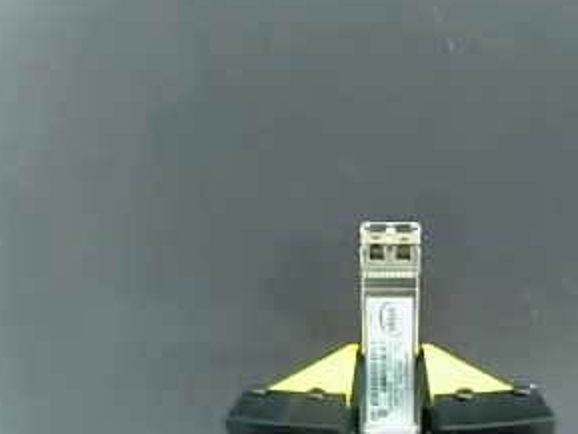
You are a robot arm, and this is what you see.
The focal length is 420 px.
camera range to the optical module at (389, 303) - 0.10 metres
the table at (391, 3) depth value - 0.12 metres
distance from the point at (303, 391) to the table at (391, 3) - 0.12 metres
